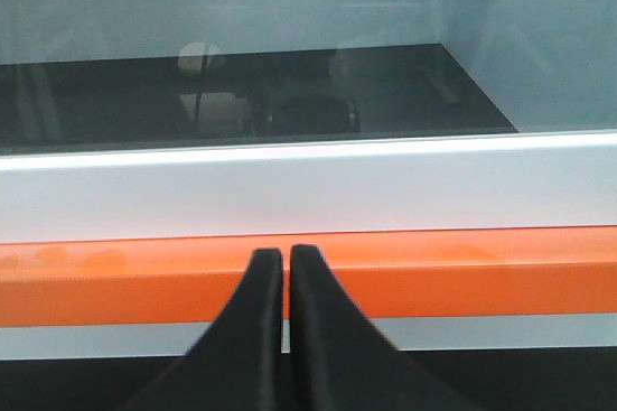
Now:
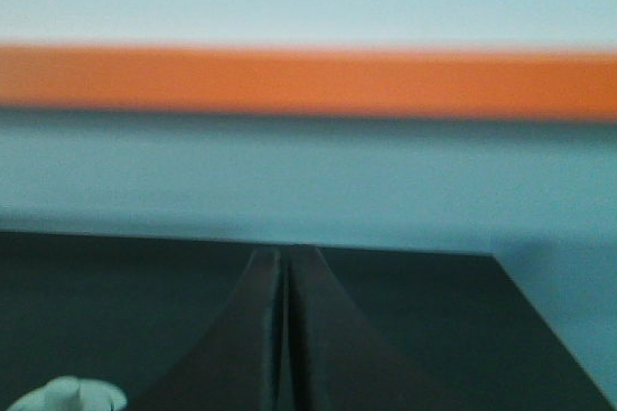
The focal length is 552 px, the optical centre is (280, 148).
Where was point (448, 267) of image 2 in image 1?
[387, 54]
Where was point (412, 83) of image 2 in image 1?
out of view
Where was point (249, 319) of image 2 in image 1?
on the gripper
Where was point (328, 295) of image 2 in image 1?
on the gripper
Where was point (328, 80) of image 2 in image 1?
out of view
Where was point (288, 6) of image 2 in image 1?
out of view
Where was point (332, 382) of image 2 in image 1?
on the gripper
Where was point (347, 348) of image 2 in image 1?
on the gripper
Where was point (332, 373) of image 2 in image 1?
on the gripper
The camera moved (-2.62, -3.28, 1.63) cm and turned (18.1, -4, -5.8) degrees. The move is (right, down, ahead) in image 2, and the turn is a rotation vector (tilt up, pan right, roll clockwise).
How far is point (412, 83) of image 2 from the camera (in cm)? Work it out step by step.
Same point in image 1: out of view, so can't triangulate
Depth ≈ 19.4 cm
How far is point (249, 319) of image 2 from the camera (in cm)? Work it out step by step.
Same point in image 1: it moves with the camera, so can't triangulate
Depth ≈ 8.7 cm
